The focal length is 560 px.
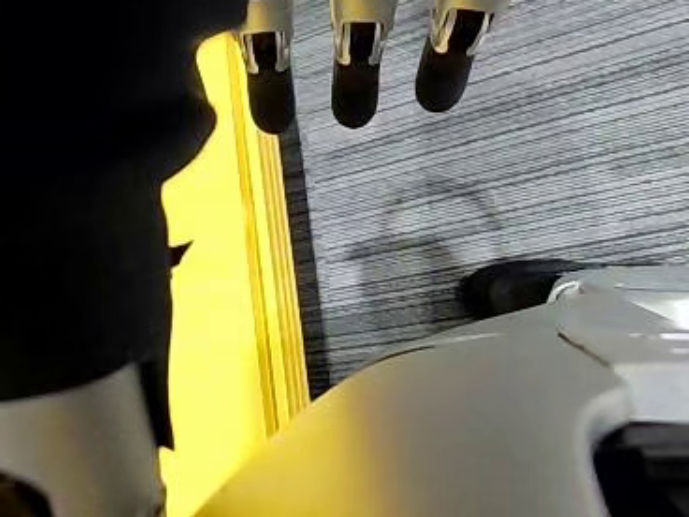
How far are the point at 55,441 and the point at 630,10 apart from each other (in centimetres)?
60.8

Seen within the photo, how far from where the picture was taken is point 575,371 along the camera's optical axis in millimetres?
97

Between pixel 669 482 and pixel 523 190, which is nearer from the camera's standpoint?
pixel 669 482

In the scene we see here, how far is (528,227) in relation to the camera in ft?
1.821

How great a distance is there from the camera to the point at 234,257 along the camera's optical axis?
44.4cm

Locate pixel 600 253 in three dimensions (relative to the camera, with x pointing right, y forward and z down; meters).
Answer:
(0.236, 0.537, -0.005)

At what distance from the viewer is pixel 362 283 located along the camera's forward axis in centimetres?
61.0

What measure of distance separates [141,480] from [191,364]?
15.45 inches

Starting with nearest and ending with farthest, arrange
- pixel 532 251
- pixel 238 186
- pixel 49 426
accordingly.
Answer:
pixel 49 426 < pixel 238 186 < pixel 532 251

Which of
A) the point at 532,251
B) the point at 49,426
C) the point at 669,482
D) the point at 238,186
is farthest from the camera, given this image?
the point at 532,251

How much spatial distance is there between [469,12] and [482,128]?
460 millimetres

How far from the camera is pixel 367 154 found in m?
0.608

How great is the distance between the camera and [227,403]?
0.441m

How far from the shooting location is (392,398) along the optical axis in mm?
98

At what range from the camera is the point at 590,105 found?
1.766 feet

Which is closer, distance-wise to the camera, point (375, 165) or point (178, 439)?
point (178, 439)

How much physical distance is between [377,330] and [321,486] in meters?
0.532

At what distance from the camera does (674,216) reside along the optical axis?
516mm

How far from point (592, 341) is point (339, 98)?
0.105 meters

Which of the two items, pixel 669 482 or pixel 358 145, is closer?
pixel 669 482

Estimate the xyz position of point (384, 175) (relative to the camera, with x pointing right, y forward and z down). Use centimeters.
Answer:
(4.2, 60.1, -9.0)

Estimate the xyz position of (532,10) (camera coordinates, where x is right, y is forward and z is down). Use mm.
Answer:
(187, 552, -247)

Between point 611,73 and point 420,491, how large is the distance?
0.559 metres
